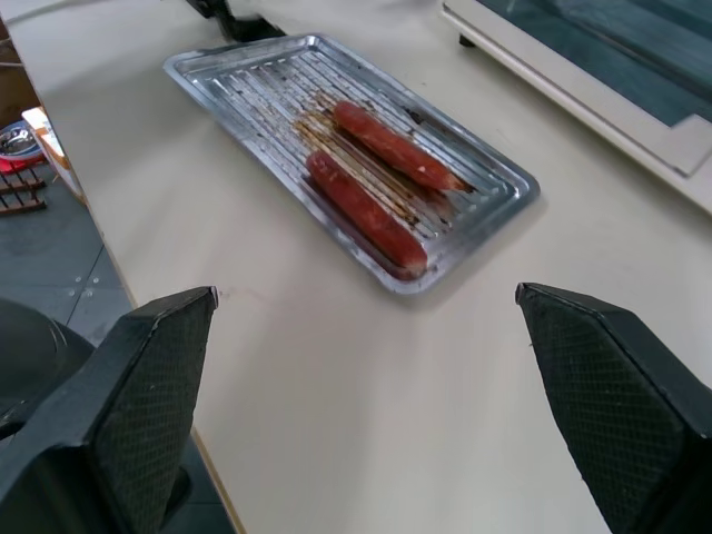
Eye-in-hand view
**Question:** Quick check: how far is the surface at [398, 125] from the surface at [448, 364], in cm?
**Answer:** 19.4

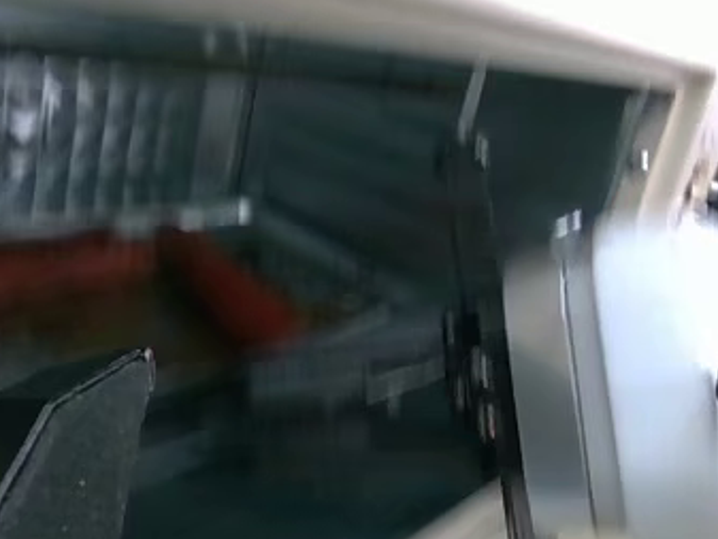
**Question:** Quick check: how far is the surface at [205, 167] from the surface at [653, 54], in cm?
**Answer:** 25.5

